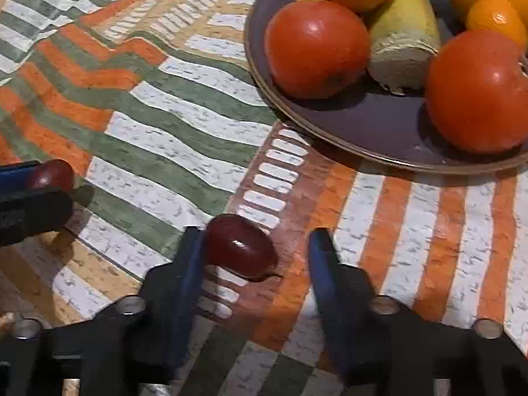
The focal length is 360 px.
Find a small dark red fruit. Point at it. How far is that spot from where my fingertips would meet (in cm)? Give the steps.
Where the fingertips would meet: pixel (255, 251), depth: about 12.9 cm
Small dark red fruit: pixel (239, 245), depth: about 11.8 cm
Ahead = object depth - fingertip depth = 11.8 - 12.9 = -1.1 cm
Right of the fingertips: about -0.6 cm
Down from the fingertips: about -0.5 cm
Distance = sqrt(ahead^2 + right^2 + down^2) = sqrt((-1.1)^2 + (-0.6)^2 + (-0.5)^2) = 1.3 cm
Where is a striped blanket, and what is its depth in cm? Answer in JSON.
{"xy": [102, 56], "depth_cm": 22.1}
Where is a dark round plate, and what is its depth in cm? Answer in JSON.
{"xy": [367, 121], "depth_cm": 15.4}
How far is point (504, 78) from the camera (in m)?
0.099
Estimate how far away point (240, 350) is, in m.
0.106
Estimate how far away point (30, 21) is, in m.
0.258
